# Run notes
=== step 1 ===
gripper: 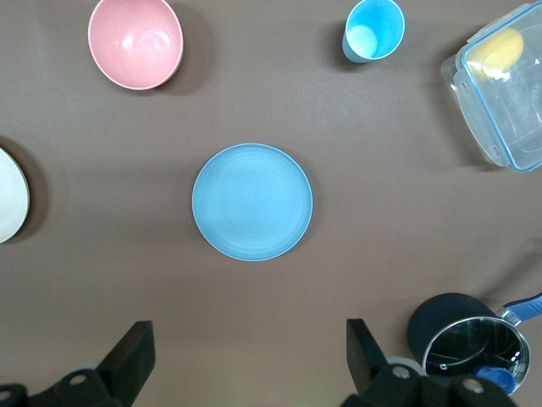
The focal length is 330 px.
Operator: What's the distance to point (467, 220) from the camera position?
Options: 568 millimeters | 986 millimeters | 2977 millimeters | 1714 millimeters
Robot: 568 millimeters
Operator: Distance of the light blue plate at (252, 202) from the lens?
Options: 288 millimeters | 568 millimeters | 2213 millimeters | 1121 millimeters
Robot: 568 millimeters
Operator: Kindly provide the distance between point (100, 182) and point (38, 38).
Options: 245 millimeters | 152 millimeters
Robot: 245 millimeters
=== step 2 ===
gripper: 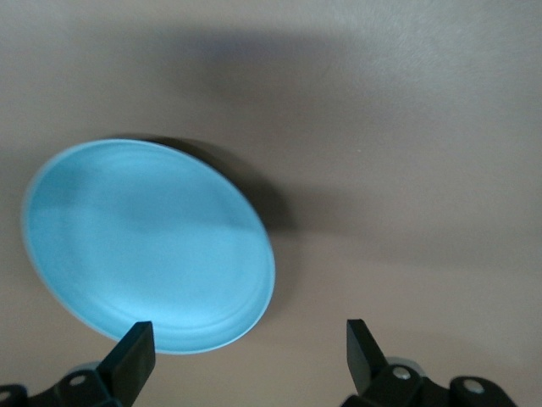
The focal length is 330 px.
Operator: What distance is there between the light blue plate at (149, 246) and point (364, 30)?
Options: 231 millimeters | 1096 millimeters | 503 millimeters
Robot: 231 millimeters
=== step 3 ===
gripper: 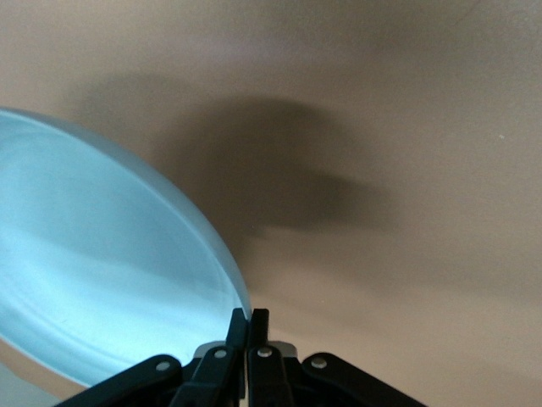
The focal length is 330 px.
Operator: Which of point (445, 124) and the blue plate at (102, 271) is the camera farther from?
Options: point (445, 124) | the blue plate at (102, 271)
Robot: the blue plate at (102, 271)
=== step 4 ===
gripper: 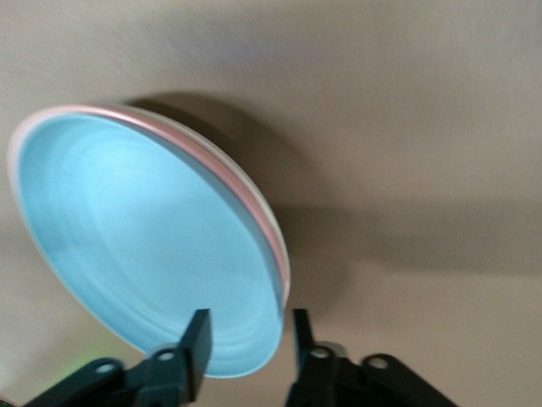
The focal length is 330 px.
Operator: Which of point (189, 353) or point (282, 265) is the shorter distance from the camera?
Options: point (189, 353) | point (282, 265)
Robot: point (189, 353)
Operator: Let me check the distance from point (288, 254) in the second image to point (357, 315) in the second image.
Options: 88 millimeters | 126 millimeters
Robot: 88 millimeters
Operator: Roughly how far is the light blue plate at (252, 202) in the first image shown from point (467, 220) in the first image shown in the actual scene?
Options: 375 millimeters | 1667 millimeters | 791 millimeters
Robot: 375 millimeters
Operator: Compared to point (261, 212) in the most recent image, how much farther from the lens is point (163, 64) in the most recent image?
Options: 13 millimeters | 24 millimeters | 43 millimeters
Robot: 24 millimeters
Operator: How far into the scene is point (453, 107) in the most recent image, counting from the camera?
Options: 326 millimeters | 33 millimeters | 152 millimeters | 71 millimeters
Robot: 152 millimeters
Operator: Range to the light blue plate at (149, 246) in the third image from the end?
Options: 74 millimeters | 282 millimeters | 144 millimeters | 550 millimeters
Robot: 282 millimeters
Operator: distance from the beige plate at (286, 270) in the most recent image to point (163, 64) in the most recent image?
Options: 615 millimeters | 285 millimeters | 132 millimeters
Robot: 132 millimeters
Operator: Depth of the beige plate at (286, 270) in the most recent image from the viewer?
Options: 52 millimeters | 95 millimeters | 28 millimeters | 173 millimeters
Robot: 173 millimeters
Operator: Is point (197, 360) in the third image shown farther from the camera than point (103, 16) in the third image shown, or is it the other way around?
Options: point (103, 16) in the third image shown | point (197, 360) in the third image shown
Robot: point (103, 16) in the third image shown
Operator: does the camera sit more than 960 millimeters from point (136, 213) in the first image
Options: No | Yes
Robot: No
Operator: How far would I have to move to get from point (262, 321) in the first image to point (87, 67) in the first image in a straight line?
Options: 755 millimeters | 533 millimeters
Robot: 533 millimeters
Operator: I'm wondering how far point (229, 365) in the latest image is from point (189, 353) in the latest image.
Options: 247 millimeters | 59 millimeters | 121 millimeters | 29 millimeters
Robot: 121 millimeters
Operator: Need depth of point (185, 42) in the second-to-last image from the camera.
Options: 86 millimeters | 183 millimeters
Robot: 183 millimeters
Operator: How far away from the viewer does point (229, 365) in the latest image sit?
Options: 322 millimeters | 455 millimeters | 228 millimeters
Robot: 228 millimeters
